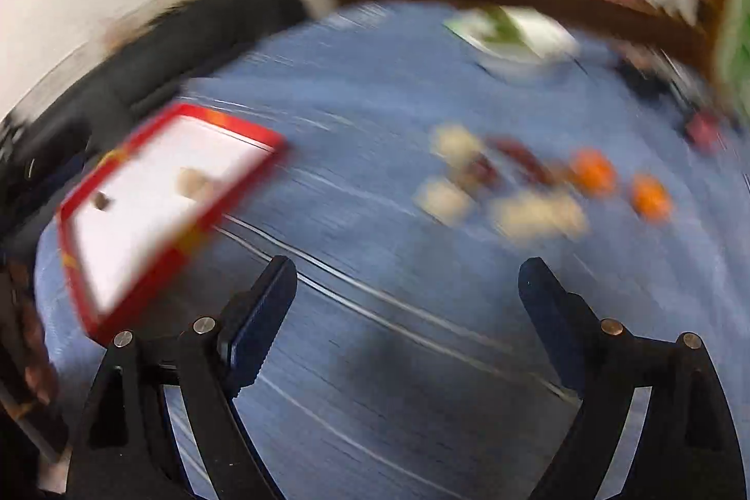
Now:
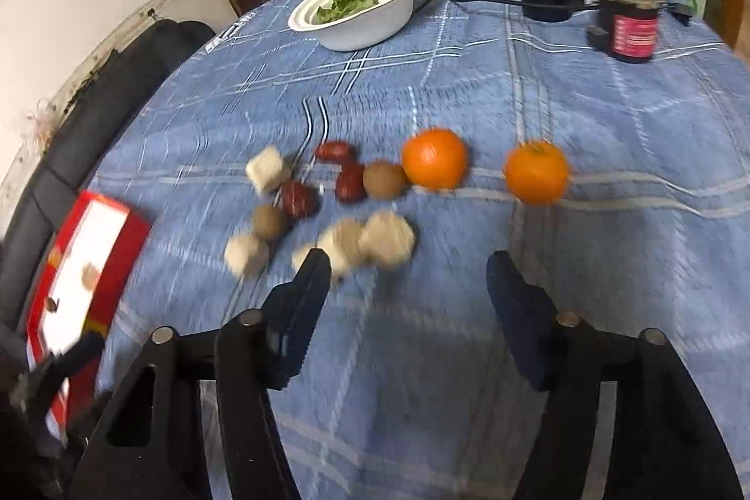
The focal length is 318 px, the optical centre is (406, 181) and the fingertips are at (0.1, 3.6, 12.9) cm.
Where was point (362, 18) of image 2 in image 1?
[522, 60]
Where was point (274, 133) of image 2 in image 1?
[447, 119]
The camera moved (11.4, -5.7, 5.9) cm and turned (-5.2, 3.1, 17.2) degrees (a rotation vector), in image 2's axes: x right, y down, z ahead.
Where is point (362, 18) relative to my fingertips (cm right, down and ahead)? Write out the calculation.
Same point in image 1: (522, 60)
Lens distortion: too large to triangulate
Estimated depth ≈ 26.3 cm
Right of the camera ≈ -4.0 cm
Down from the camera ≈ -14.9 cm
Offset = (right, down, depth) - fingertips = (-4.0, -14.9, 26.3) - (0.1, 3.6, 12.9) = (-4.1, -18.5, 13.4) cm
If I closed now, would that point be between the fingertips? no
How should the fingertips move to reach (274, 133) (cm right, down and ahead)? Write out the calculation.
Same point in image 1: (447, 119)
Lens distortion: too large to triangulate
Estimated depth ≈ 25.3 cm
Right of the camera ≈ -11.3 cm
Down from the camera ≈ -4.1 cm
Offset = (right, down, depth) - fingertips = (-11.3, -4.1, 25.3) - (0.1, 3.6, 12.9) = (-11.4, -7.7, 12.4) cm
If I closed now, would that point be between the fingertips? no
